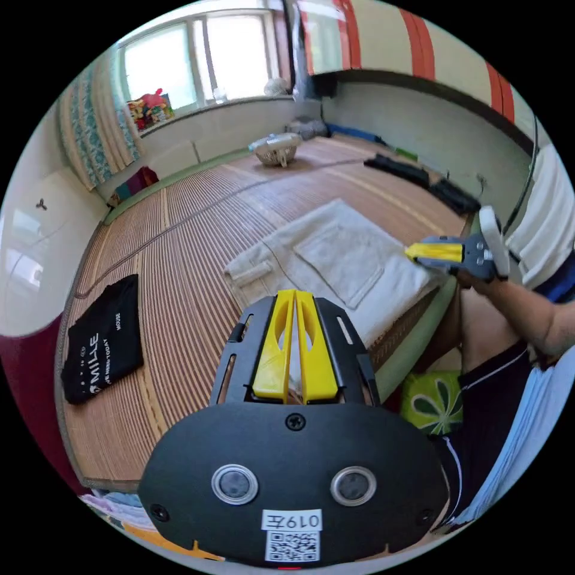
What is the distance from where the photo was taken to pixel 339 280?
0.36 meters

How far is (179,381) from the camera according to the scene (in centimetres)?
30.1

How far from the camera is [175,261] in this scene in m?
0.52

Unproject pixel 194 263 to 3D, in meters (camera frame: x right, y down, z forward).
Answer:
(-0.317, -0.089, 0.499)

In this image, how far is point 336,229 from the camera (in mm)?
431

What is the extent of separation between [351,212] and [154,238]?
2.830 ft

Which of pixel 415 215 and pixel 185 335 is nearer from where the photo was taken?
pixel 185 335

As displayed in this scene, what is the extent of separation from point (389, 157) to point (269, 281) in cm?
173.6

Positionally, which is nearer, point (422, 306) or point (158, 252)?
point (422, 306)

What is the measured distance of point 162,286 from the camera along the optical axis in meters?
0.46

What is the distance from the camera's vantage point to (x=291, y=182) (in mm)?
775

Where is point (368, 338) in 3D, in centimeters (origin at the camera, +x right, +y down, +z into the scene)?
(14.3, 8.8, 28.6)

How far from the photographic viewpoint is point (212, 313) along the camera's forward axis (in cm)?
39.8

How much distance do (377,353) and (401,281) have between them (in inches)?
6.93

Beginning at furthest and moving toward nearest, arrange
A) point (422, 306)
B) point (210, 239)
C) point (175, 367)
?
point (210, 239), point (422, 306), point (175, 367)

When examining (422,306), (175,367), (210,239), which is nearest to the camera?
(175,367)

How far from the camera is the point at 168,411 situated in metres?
0.26

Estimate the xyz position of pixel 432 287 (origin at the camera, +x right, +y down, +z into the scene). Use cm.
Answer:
(41.2, -1.1, 38.7)

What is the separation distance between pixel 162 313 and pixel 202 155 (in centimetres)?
193.5

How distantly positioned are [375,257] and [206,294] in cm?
45.8

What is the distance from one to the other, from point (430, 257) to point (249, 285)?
443mm

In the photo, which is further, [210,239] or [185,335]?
[210,239]

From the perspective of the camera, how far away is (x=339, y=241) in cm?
41.4
